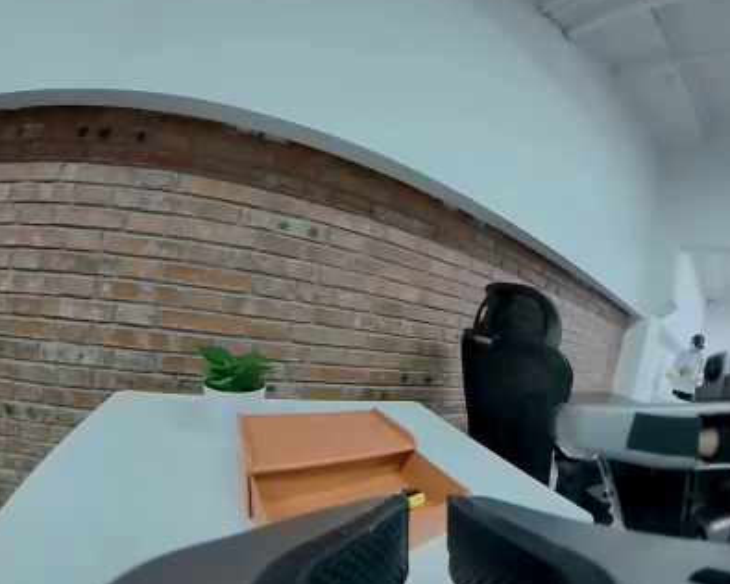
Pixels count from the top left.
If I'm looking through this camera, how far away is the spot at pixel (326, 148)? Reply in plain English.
Roughly 32.0 inches.
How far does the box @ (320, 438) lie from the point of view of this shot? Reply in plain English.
Estimated at 14.4 inches.
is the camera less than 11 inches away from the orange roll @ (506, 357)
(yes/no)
I can't answer that: there isn't an orange roll in the photo.
